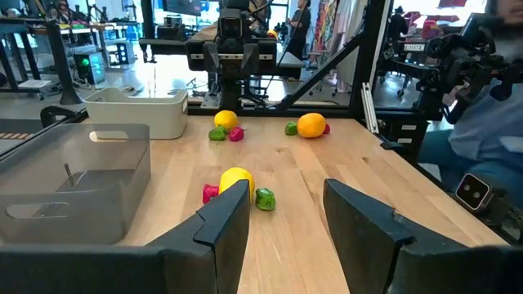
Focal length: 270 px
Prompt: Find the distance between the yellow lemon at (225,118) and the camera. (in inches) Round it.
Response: About 24 in

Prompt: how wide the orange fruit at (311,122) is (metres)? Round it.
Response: About 0.06 m

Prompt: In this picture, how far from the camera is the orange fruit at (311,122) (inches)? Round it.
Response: About 24 in

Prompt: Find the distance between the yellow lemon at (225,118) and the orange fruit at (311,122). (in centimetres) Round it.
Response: About 19 cm

